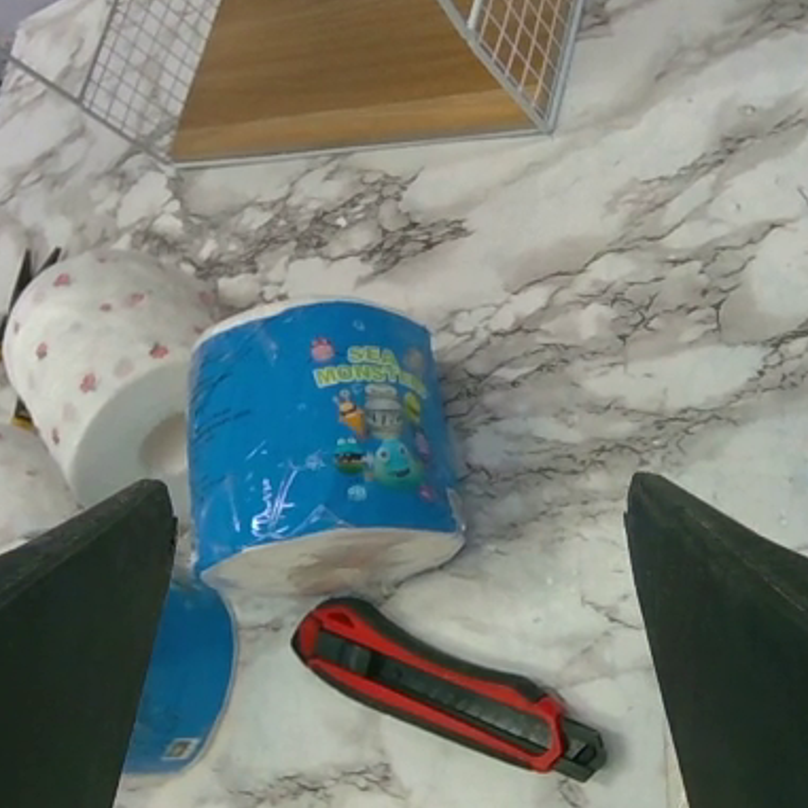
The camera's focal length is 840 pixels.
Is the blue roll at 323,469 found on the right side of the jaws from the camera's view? no
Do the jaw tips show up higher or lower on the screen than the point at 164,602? In the picture, the jaw tips appear higher than the point at 164,602.
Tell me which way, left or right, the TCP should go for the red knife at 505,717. To line up with the red knife at 505,717, the gripper must shift right.
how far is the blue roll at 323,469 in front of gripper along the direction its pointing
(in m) In the gripper's forward direction, the gap from the tips to the blue roll at 323,469 measures 0.096m.
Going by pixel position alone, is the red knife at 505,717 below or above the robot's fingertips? The red knife at 505,717 appears below the robot's fingertips in the picture.
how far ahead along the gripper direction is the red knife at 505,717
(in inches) Along the tool axis, the red knife at 505,717 sits beyond the tool tip by 1.3in.
